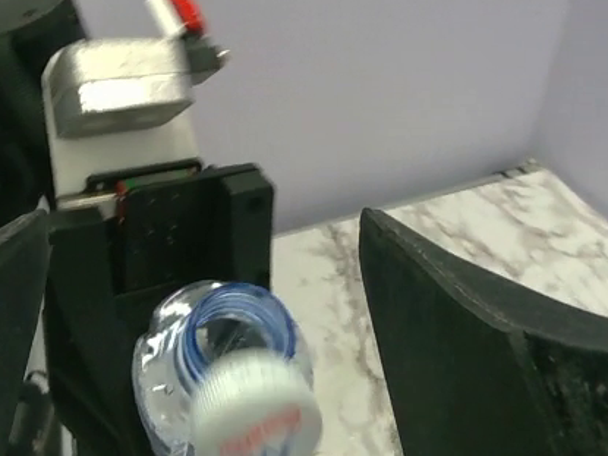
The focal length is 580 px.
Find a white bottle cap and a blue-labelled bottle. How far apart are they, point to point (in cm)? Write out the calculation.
White bottle cap: pixel (257, 423), depth ≈ 14.6 cm
Blue-labelled bottle: pixel (221, 365), depth ≈ 14.8 cm
Gap across the image ≈ 1.7 cm
Depth gap = 14.8 - 14.6 = 0.2 cm
Total distance = sqrt(gap across the image^2 + depth gap^2) = sqrt(1.7^2 + 0.2^2) = 1.7 cm
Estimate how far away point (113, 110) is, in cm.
18.5
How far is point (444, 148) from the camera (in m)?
0.87
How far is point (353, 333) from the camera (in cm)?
69.0
